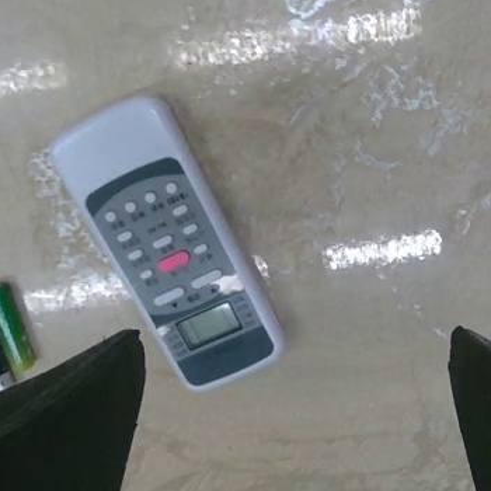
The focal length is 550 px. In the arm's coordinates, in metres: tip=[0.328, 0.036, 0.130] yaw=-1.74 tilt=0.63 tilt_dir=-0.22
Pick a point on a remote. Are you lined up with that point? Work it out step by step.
Remote: at (126, 164)
Going straight down, the gripper lands at: (290, 252)
Offset right in the image ≈ -0.068 m
Offset up in the image ≈ 0.042 m
Image right, in the arm's axes = (cos(yaw), sin(yaw)) = (cos(-1.74), sin(-1.74)) = (-0.168, -0.986)
Image up, in the arm's axes = (-sin(yaw), cos(yaw)) = (0.986, -0.168)
Move = offset right * image right + offset up * image up = -0.068 * (-0.168, -0.986) + 0.042 * (0.986, -0.168) = (0.053, 0.060) m
Goal = tip + move = (0.328, 0.036) + (0.053, 0.060) = (0.381, 0.096) m
Distance to move = sqrt(0.053^2 + 0.060^2) = 0.080 m
Lined up (within 0.02 m)? 0.080 >= 0.02, so no
